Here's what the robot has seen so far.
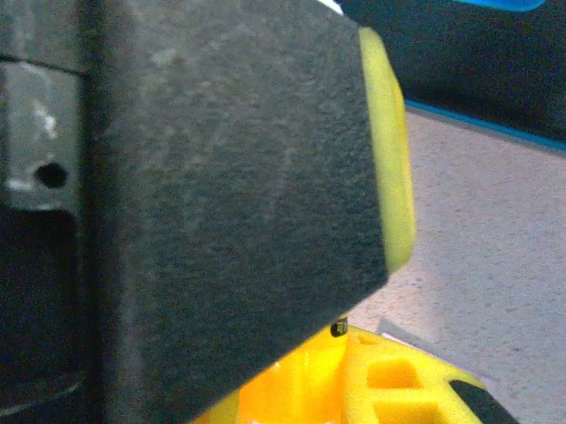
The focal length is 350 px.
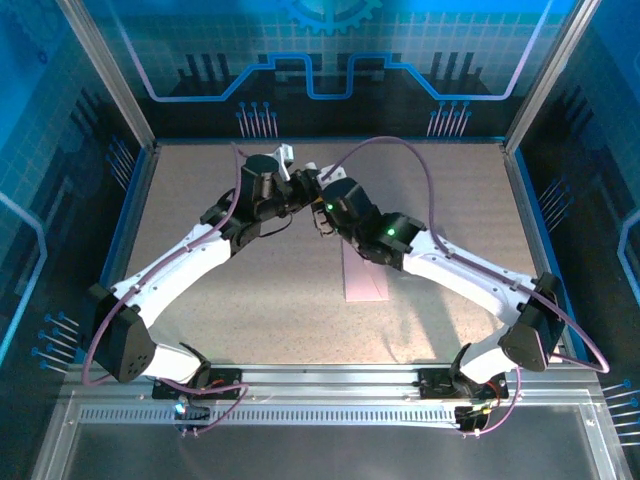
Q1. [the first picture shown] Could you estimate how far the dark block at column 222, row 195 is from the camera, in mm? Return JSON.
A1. {"result_mm": 37}

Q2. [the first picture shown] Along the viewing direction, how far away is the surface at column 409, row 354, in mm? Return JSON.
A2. {"result_mm": 70}

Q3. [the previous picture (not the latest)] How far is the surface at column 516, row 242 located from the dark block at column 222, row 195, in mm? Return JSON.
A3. {"result_mm": 453}

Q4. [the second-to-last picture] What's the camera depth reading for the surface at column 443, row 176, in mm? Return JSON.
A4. {"result_mm": 450}

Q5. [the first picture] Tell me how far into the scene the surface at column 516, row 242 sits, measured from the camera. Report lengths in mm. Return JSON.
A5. {"result_mm": 396}

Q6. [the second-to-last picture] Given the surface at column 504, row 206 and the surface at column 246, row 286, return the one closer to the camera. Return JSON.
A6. {"result": "surface at column 246, row 286"}

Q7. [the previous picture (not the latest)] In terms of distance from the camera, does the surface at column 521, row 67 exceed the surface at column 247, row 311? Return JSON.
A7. {"result": true}

